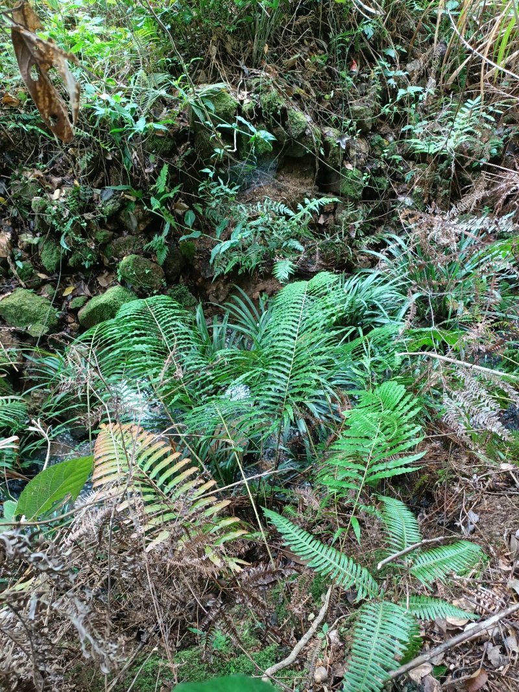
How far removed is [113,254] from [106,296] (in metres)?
0.44

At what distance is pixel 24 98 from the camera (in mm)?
3219

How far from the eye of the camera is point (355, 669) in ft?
3.14

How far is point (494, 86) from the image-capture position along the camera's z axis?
3.14 m

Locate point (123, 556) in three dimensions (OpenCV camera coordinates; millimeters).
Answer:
(-350, 542, 1066)

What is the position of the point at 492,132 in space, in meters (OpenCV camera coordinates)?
(2.09, -1.92, 3.73)

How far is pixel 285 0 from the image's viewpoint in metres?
3.59

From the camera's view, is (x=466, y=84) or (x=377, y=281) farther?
(x=466, y=84)

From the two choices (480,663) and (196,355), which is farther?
(196,355)

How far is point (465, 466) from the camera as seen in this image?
180 cm

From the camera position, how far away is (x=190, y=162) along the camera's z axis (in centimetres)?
335

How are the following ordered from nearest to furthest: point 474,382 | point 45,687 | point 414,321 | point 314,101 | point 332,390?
point 45,687 < point 474,382 < point 332,390 < point 414,321 < point 314,101

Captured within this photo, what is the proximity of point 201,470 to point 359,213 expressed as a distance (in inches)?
106

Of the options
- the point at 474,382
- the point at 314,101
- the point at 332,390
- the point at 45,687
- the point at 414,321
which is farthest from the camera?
the point at 314,101

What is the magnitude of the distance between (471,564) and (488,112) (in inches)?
167

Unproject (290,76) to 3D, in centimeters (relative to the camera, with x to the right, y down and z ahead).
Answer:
(28, -243, 373)

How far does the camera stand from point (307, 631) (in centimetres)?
133

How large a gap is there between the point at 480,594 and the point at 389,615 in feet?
1.13

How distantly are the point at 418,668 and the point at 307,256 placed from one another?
9.11ft

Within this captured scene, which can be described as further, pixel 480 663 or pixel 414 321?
pixel 414 321

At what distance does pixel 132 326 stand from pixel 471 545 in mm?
1996

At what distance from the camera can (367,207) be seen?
12.5ft

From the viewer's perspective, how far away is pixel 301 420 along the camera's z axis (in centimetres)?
214
